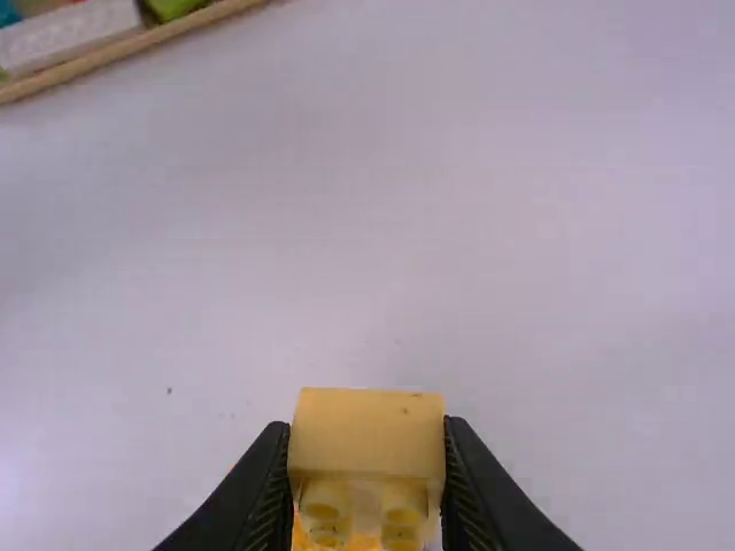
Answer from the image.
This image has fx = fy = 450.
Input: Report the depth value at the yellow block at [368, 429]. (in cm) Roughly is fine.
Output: 9 centimeters
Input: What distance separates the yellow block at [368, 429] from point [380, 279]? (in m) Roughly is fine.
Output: 0.17 meters
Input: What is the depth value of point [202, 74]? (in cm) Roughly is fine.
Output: 30 centimeters
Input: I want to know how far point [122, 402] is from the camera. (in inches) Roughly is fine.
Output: 10 inches
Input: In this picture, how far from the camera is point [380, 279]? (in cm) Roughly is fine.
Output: 26 centimeters
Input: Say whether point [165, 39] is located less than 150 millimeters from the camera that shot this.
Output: no
